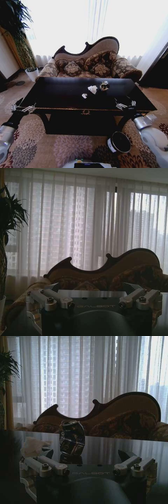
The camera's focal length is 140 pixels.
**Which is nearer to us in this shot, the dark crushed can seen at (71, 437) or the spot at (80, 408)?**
the dark crushed can seen at (71, 437)

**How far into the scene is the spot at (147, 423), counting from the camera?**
1.43 meters

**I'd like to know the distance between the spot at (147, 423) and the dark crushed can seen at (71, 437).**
1.26 meters

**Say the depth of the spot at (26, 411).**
2.61 meters

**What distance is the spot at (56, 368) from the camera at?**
2.40 meters

